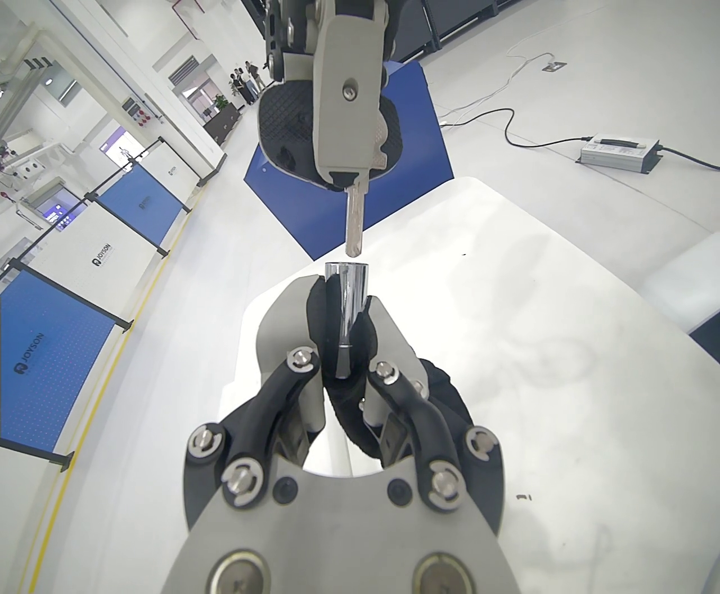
Is the separation between the lock at <347, 279> and the camera under 60 mm?
no
Could you figure out which of the point at <475, 99> and the key at <352, 226> is farther away?
the point at <475, 99>
I'd like to know the distance between the point at <248, 52> and the key at <352, 226>.
roughly 7607 mm
Need the camera-distance difference: the point at <248, 52> minus the point at <343, 408>.
roughly 5181 mm
Tell me how far into the scene the point at <422, 472> sits, measured from the camera.
roughly 61 mm
Would you say the point at <509, 355> sits under 100 mm away from the camera?
no
I want to know how far the point at <563, 415> is from the camera.
roughly 247 mm
